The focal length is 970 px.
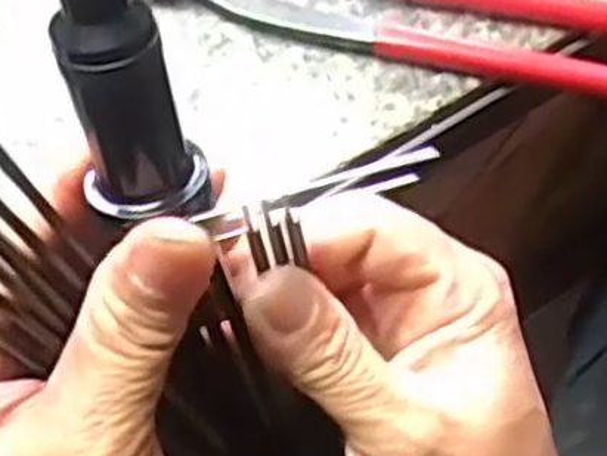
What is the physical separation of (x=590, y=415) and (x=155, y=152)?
1.246ft

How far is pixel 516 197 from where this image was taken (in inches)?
43.20

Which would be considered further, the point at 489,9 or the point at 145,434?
the point at 489,9

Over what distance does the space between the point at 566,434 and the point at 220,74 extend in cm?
27.2

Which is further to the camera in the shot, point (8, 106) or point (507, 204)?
point (507, 204)

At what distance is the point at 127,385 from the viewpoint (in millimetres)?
191

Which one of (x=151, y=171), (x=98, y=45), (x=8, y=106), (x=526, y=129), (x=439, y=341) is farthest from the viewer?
(x=526, y=129)

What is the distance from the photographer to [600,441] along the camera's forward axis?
492 mm

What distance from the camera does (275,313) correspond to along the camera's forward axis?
21.0 centimetres

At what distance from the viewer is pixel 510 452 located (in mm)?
230

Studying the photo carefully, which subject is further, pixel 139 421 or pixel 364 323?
pixel 364 323

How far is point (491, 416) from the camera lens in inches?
8.96

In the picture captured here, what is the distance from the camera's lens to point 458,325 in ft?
0.777

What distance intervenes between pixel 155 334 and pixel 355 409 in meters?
0.053

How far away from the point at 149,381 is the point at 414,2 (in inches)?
8.81

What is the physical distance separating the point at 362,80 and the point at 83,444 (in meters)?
0.207

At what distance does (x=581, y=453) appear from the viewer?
1.612 ft

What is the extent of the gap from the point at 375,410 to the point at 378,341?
0.037 metres

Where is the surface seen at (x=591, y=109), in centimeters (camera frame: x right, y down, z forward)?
(32.8, -13.5, 109.2)

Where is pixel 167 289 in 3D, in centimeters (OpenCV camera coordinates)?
(-2.6, 1.2, 18.8)

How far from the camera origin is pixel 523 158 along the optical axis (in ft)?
3.568

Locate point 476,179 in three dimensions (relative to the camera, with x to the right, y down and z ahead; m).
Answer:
(0.192, -0.054, 1.071)

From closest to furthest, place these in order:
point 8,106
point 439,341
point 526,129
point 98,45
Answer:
point 98,45, point 439,341, point 8,106, point 526,129
